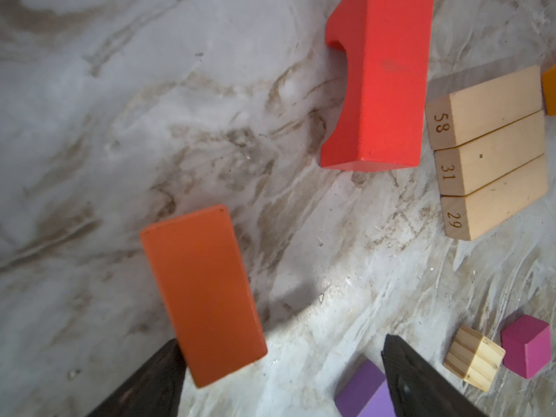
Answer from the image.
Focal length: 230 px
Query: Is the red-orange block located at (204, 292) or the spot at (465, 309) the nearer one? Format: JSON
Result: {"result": "red-orange block located at (204, 292)"}
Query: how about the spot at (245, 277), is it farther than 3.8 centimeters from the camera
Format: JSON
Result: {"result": true}
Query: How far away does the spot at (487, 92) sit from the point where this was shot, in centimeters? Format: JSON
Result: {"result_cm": 12.2}
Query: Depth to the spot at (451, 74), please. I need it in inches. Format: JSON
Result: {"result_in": 5.2}
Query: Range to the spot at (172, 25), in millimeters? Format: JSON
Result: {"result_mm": 90}
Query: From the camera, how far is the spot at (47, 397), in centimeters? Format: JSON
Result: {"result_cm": 8.6}
